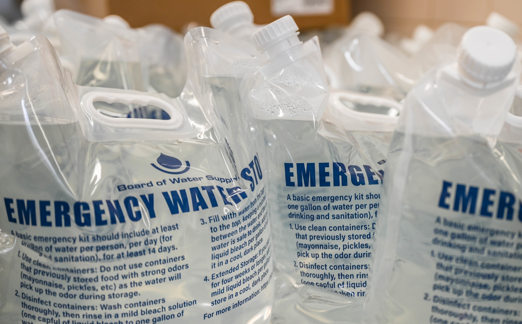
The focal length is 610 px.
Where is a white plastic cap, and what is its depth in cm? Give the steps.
Pixel: (486, 54)
Opposite edges: (461, 74), (509, 36)
Apparent size = √((509 - 461)² + (74 - 36)²) = 61 px
Real size ≈ 4.8 cm
Depth = focal length × real size / apparent size = 610 × 4.8 / 61 = 48.0 cm
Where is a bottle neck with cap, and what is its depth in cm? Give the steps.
Pixel: (281, 45)
Opposite edges: (264, 54), (298, 34)
Apparent size = √((298 - 264)² + (54 - 34)²) = 39 px
Real size ≈ 3.7 cm
Depth = focal length × real size / apparent size = 610 × 3.7 / 39 = 57.9 cm
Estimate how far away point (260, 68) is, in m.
0.58
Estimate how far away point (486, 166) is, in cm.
50.0
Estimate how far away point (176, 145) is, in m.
0.56
